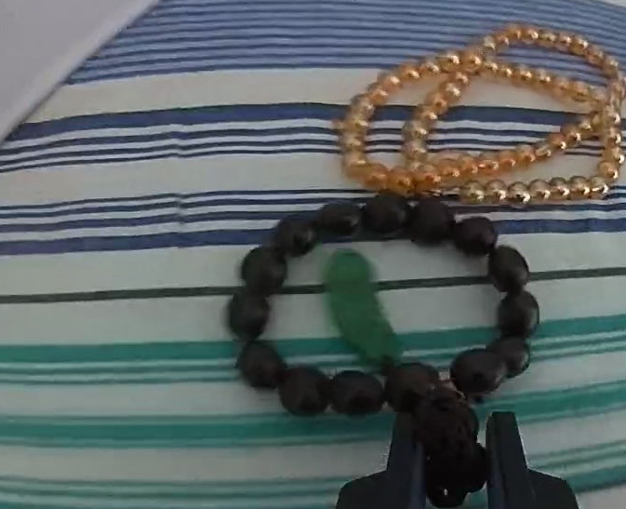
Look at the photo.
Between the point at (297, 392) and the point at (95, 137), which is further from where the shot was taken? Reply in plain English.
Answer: In terms of distance to the camera, between the point at (95, 137) and the point at (297, 392) the larger belongs to the point at (95, 137).
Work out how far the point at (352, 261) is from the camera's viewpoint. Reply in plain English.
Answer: The estimated depth of the point at (352, 261) from the camera is 6.1 in.
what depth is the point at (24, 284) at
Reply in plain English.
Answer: The point at (24, 284) has a depth from the camera of 6.1 in.
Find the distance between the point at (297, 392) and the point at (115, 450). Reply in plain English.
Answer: The point at (297, 392) and the point at (115, 450) sit about 2.0 in from each other.
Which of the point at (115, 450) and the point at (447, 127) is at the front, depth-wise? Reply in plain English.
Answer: Between the point at (115, 450) and the point at (447, 127), the one more in the foreground is the point at (115, 450).
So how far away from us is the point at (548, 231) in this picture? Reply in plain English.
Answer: In this image, the depth of the point at (548, 231) is roughly 6.4 in.
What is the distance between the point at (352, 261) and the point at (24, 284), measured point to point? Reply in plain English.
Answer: A string stretched from the point at (352, 261) to the point at (24, 284) would measure 3.9 in.
